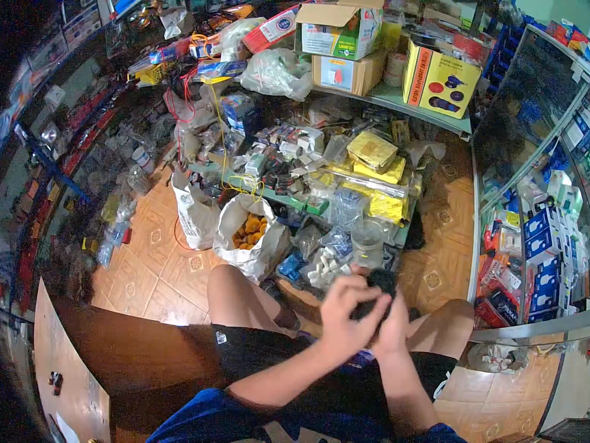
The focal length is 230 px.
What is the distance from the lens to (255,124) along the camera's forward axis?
1156 millimetres

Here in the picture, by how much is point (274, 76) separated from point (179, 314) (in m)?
1.147

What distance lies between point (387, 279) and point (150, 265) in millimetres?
1348

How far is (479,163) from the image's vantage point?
108.7 centimetres

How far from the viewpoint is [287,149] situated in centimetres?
110.8

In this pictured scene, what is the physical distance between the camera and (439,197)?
115.2cm

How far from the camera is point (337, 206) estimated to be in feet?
2.977

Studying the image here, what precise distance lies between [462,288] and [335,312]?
105.6cm

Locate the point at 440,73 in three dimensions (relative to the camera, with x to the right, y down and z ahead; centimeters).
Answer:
(33.7, -37.1, 37.9)

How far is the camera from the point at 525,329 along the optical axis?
39.5 cm

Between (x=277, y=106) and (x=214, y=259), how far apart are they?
2.896 ft

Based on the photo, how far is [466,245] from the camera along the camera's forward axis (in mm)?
984

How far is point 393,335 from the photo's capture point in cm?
27.4

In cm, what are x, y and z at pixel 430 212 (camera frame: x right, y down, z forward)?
(75.3, -5.4, 110.5)

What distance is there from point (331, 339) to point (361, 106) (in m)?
1.130

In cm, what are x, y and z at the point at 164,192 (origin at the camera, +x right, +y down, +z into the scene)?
(-92.8, -20.6, 140.8)

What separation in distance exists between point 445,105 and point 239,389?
78.9 cm

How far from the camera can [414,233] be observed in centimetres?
105.7
